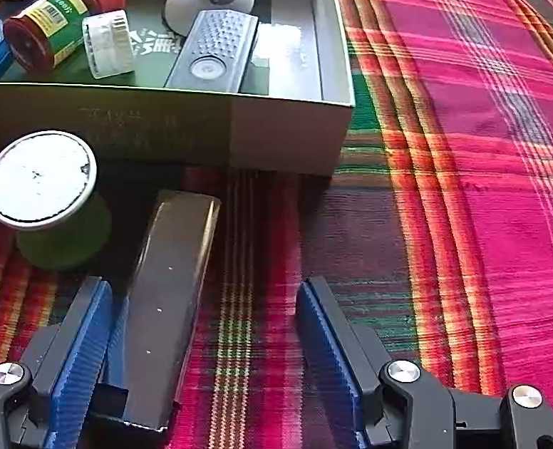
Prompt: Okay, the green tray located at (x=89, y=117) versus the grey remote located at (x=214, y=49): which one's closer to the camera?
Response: It looks like the green tray is nearer.

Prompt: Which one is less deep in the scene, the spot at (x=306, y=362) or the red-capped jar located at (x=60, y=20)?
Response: It looks like the spot at (x=306, y=362) is nearer.

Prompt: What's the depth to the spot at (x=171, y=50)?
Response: 0.185 m or so.

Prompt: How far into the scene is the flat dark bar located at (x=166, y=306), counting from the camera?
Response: It's about 0.114 m away.

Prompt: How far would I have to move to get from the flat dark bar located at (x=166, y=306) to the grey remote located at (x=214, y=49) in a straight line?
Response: About 0.096 m, straight-line.

